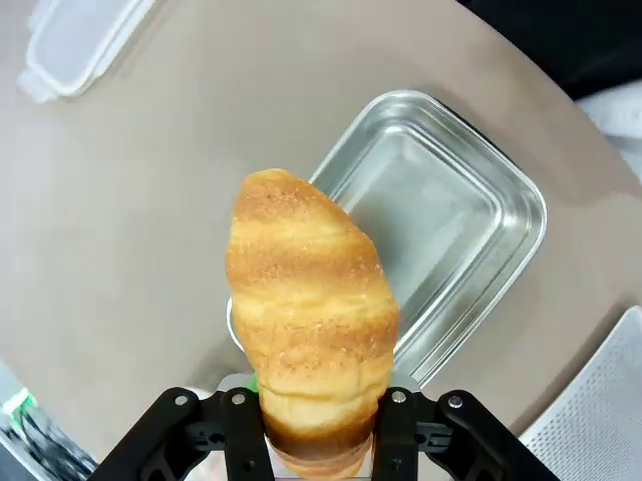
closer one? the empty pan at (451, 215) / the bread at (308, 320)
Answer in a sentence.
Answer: The empty pan at (451, 215) and the bread at (308, 320) differ in depth, and the closer of them is the bread.
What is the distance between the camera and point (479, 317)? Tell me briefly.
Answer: Point (479, 317) appears at a camera distance of 19.3 cm.
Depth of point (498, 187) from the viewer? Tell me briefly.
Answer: Point (498, 187) sits 20.9 cm from the camera.
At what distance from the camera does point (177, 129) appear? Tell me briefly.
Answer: The z-distance from the camera to point (177, 129) is 25.2 cm.
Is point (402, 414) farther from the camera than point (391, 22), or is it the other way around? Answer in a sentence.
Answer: Between point (402, 414) and point (391, 22), the object deeper in the scene is point (391, 22).
